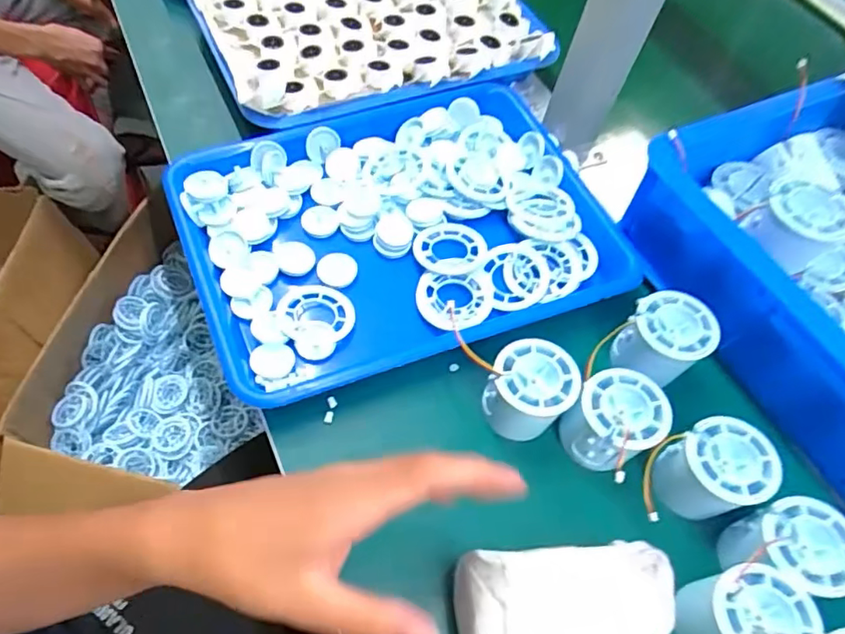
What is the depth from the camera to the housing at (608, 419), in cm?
37.8
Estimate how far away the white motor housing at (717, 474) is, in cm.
36.7
